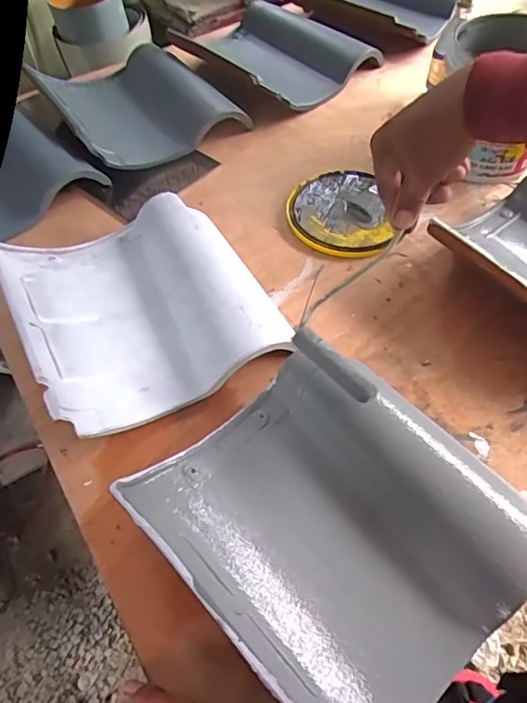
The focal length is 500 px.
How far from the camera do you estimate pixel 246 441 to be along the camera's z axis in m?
0.560

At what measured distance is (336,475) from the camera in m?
0.544

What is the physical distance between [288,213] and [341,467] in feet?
1.418

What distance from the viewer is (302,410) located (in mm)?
570

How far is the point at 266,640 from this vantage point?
418 millimetres

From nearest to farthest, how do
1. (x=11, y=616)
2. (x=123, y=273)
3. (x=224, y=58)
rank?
1. (x=123, y=273)
2. (x=224, y=58)
3. (x=11, y=616)

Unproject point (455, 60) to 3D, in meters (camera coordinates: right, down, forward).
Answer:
(0.287, -0.436, 0.755)

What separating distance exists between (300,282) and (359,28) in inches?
26.72

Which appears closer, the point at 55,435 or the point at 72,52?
the point at 55,435

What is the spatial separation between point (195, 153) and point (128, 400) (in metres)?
0.515

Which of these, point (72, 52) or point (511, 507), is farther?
point (72, 52)

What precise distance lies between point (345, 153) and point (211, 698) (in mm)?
843

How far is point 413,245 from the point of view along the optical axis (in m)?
0.769

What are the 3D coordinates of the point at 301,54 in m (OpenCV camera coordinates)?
(0.078, -0.618, 1.050)

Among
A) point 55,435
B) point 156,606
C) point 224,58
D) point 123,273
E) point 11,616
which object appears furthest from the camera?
point 11,616

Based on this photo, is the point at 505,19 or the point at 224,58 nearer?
the point at 505,19

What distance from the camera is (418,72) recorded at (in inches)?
42.78

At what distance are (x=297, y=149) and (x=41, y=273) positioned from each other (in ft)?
1.646

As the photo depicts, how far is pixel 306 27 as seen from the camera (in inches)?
43.29

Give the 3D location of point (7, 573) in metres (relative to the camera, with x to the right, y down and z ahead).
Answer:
(-0.643, 0.556, 1.267)

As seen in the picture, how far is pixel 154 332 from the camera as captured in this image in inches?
25.89

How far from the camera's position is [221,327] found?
62.5 centimetres

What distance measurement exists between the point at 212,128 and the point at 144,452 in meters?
0.617
